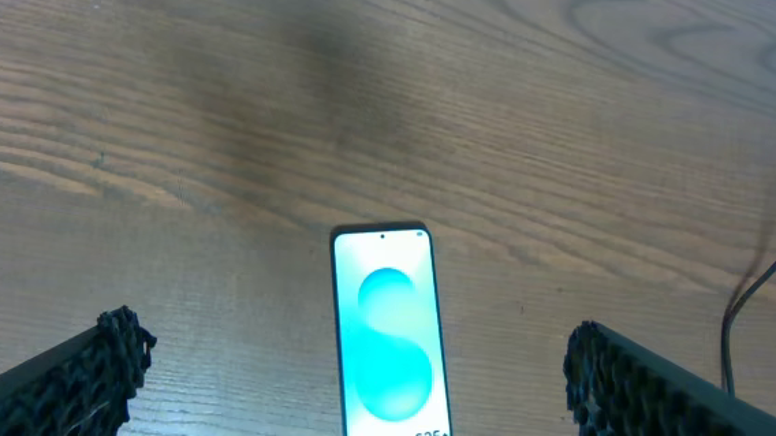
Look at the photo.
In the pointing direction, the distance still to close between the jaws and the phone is 17.2 centimetres.
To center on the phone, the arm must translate right.
